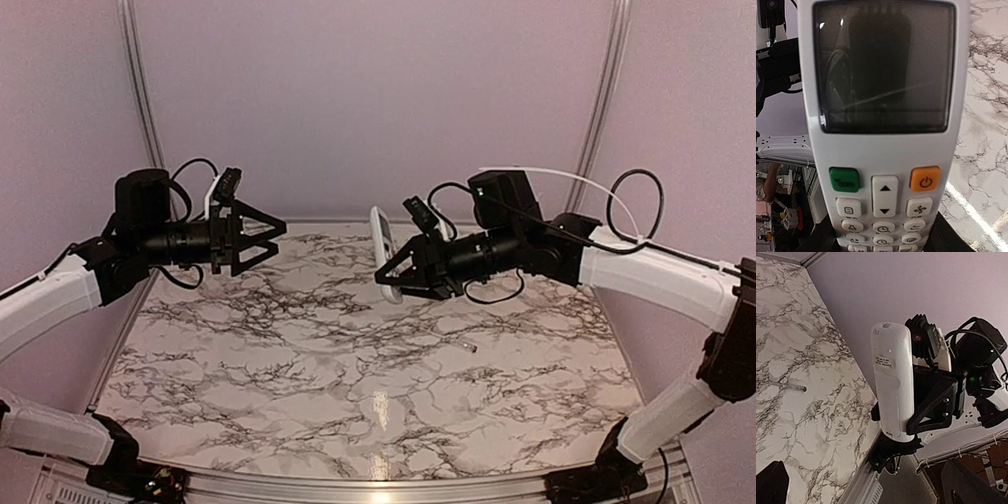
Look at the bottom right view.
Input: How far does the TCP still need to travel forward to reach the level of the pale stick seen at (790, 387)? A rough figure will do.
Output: About 36 cm along the axis.
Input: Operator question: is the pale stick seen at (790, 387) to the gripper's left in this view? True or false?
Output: True.
